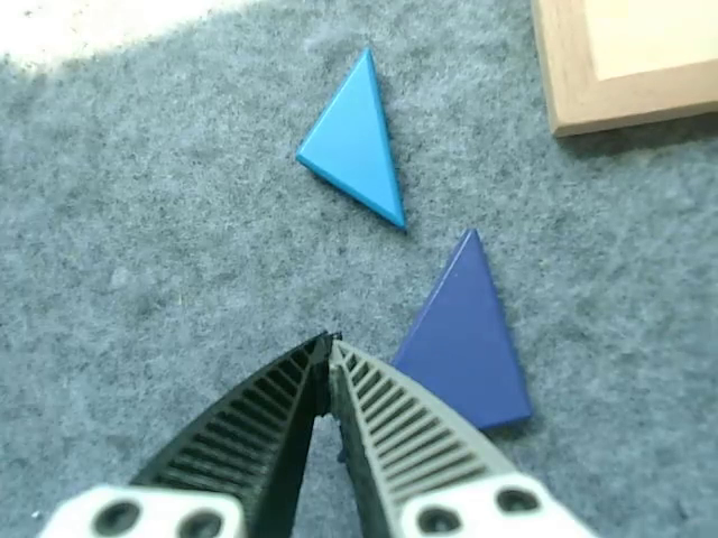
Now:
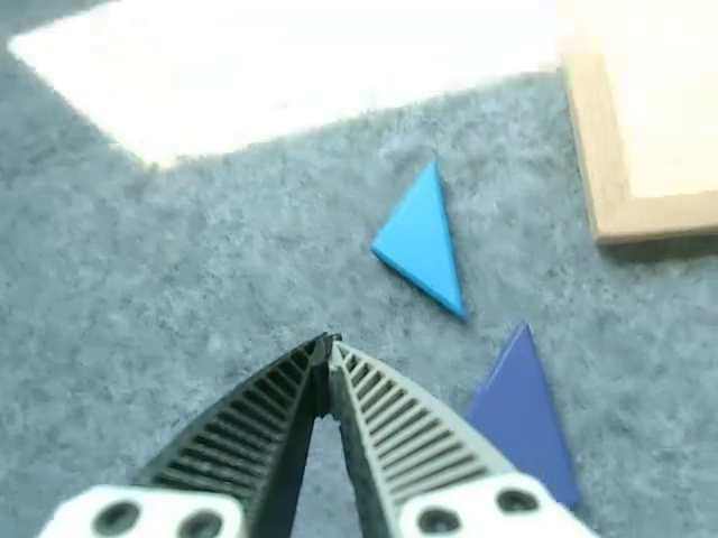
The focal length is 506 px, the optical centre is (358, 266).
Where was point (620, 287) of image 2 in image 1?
[581, 182]
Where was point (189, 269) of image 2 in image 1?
[89, 197]
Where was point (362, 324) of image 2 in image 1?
[291, 244]
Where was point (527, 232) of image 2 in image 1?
[477, 128]
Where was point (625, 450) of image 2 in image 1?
[585, 360]
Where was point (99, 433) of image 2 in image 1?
[2, 389]
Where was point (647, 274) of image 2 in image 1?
[611, 165]
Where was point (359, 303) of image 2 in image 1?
[286, 220]
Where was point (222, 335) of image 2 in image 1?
[132, 268]
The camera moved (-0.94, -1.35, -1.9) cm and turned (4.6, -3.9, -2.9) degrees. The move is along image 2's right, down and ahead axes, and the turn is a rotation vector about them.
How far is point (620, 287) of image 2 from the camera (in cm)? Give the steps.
Same point in image 1: (581, 182)
Lens distortion: small
With the camera's turn undone = (581, 182) rotated by (-4.6, 3.9, 2.9) degrees = (624, 234)
Disparity in y = 234 - 287 = -53 px
Pixels from centre = 234 - 266 = -32 px
Depth = (focal length * move down - pixels from centre * move ahead) / disparity = (506 * (-1.35) - (-32) * (-1.9)) / (-53) = (-683.1 - 60.8) / (-53) = -743.9 / (-53) = 14.0 cm
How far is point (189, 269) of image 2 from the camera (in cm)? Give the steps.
Same point in image 1: (89, 197)
Lens distortion: small
With the camera's turn undone = (89, 197) rotated by (-4.6, 3.9, 2.9) degrees = (136, 227)
Disparity in x = 136 - 189 = -53 px
Pixels from centre = 136 - 358 = -222 px
Depth = (focal length * move right - pixels from centre * move ahead) / disparity = (506 * (-0.94) - (-222) * (-1.9)) / (-53) = (-475.64 - 421.8) / (-53) = -897.44 / (-53) = 16.9 cm
